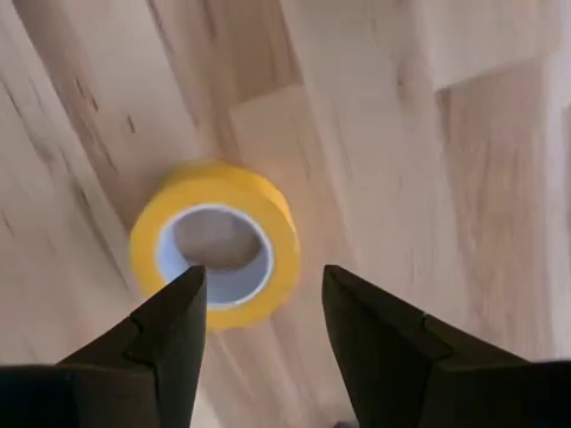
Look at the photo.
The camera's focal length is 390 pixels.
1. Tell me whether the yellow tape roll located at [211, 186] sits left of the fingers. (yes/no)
Yes
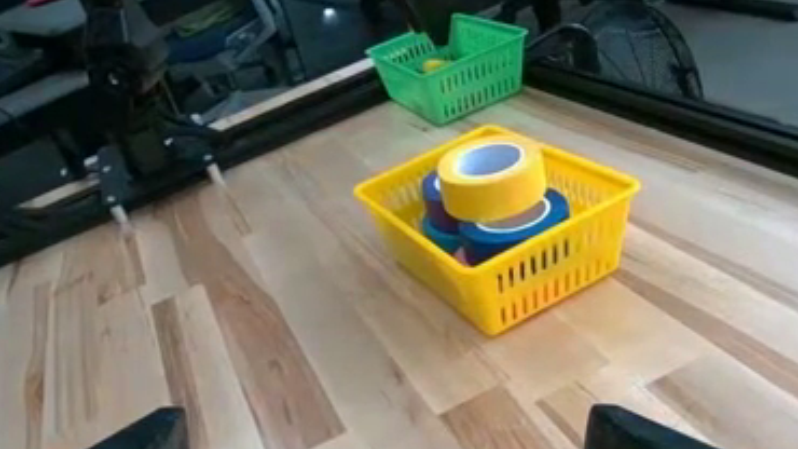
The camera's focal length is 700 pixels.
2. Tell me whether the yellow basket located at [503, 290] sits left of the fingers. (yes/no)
No
